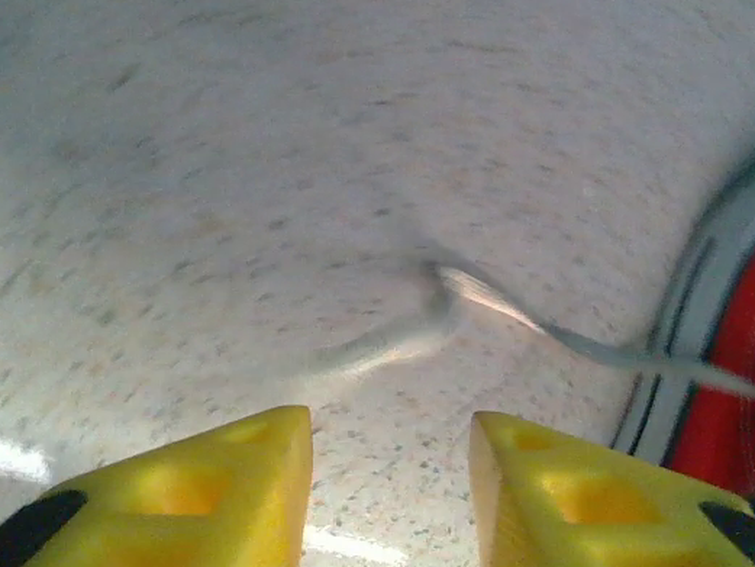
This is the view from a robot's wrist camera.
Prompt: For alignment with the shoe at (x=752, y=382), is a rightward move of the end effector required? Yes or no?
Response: Yes

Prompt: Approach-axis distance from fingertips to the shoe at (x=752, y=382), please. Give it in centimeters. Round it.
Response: 12 centimeters

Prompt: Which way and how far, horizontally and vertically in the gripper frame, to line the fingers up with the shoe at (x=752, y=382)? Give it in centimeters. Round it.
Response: Right 16 centimeters, down 9 centimeters

